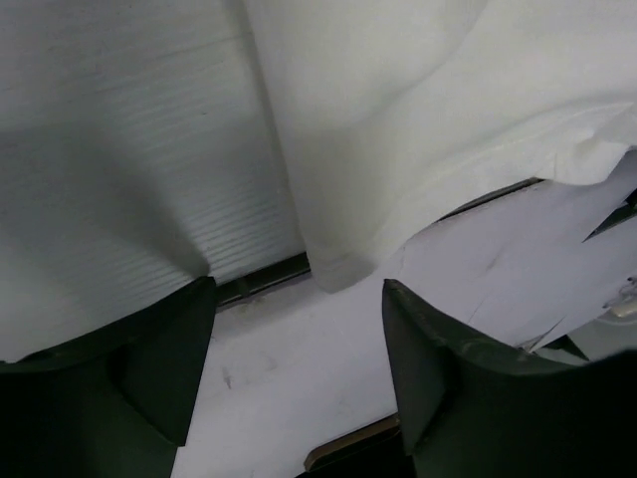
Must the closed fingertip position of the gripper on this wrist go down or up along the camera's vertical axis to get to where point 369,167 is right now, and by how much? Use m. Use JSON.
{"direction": "up", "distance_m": 0.043}

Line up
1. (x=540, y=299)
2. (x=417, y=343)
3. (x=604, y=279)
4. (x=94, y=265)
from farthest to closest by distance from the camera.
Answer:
(x=604, y=279), (x=540, y=299), (x=94, y=265), (x=417, y=343)

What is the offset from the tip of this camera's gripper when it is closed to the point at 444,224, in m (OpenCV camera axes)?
(0.071, -0.026, 0.041)

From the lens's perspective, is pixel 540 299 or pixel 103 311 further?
pixel 540 299

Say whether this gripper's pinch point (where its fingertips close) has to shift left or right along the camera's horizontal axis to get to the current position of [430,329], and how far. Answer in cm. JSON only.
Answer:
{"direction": "right", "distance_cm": 3.4}

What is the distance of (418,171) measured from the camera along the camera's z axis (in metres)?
0.151

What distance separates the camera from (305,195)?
0.134 m

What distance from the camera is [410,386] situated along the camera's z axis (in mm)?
103

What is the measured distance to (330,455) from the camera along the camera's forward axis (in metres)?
0.549

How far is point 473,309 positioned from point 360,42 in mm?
295

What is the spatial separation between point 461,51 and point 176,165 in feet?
0.297

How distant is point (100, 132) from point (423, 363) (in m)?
0.093

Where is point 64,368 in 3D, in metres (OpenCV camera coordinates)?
(-0.040, 0.020, 0.063)

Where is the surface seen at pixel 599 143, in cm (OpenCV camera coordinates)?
(12.7, -4.3, 16.9)

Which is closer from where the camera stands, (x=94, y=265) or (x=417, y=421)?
(x=417, y=421)

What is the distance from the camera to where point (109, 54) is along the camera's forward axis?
0.261ft

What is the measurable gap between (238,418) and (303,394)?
2.15 inches

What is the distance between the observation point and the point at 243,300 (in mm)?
165

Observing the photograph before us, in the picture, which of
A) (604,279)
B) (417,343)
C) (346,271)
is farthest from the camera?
(604,279)

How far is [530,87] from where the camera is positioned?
133 millimetres

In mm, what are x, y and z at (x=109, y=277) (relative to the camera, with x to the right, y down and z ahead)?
(-66, 11, 127)

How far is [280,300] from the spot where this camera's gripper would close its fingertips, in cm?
3.0

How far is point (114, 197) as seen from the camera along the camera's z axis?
0.345 ft

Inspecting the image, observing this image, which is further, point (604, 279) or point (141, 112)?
point (604, 279)

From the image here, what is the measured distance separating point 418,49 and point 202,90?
0.196ft

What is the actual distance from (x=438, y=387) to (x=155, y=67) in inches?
3.60

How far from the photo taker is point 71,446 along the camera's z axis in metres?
0.065
